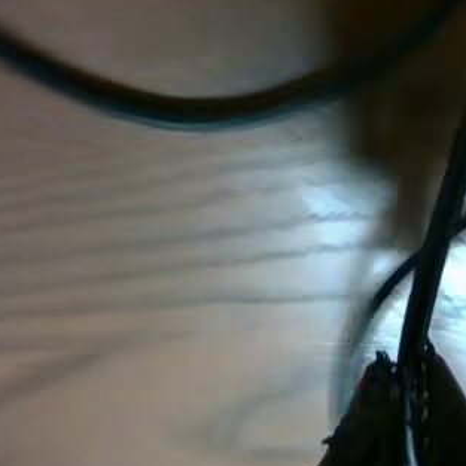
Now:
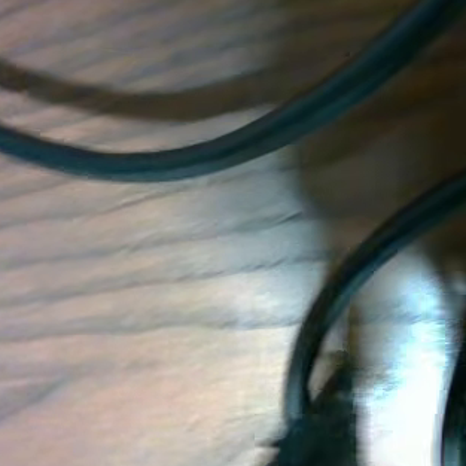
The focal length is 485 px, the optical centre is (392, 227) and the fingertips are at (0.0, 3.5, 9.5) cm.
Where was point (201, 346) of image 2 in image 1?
[236, 318]
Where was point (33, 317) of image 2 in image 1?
[90, 296]
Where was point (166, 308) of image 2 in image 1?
[209, 288]
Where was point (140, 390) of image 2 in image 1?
[177, 356]
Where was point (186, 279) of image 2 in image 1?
[229, 265]
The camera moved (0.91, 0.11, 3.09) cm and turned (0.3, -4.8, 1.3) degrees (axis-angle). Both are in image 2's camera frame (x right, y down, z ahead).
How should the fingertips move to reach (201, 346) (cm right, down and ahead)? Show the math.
Match in image 1: (236, 318)
Lens distortion: small
Corrected for the turn = (236, 318) rotated by (-0.3, 4.8, -1.3) degrees = (282, 322)
Shift in x = 282 - 201 = 81 px
Pixels from centre = 282 - 392 = -110 px
Depth = (focal length · move right - pixels from centre · move ahead) / shift = (485 · 0.91 - (-110) · 3.09) / 81 = (441.35 - (-339.9)) / 81 = 781.25 / 81 = 9.6 cm
Right of the camera = (x - centre x) · depth / focal length = (201 - 392) · 9.6 / 485 = -3.8 cm
Down from the camera = (y - centre y) · depth / focal length = (346 - 227) · 9.6 / 485 = 2.4 cm
From the fingertips = (right, down, depth) - fingertips = (-3.8, 2.4, 9.6) - (0.0, 3.5, 9.5) = (-3.8, -1.1, 0.1) cm
Between the fingers? maybe
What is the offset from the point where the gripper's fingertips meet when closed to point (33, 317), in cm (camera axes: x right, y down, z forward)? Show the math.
Match in image 1: (90, 296)
Lens distortion: small
Corrected for the turn = (90, 296) rotated by (-0.3, 4.8, -1.3) degrees = (145, 301)
Shift in x = 145 - 33 = 112 px
Pixels from centre = 145 - 392 = -247 px
Depth = (focal length · move right - pixels from centre · move ahead) / shift = (485 · 0.91 - (-247) · 3.09) / 112 = (441.35 - (-763.23)) / 112 = 1204.58 / 112 = 10.8 cm
Right of the camera = (x - centre x) · depth / focal length = (33 - 392) · 10.8 / 485 = -8.0 cm
Down from the camera = (y - centre y) · depth / focal length = (317 - 227) · 10.8 / 485 = 2.0 cm
From the fingertips = (right, down, depth) - fingertips = (-8.0, 2.0, 10.8) - (0.0, 3.5, 9.5) = (-8.0, -1.5, 1.3) cm
Between the fingers? no
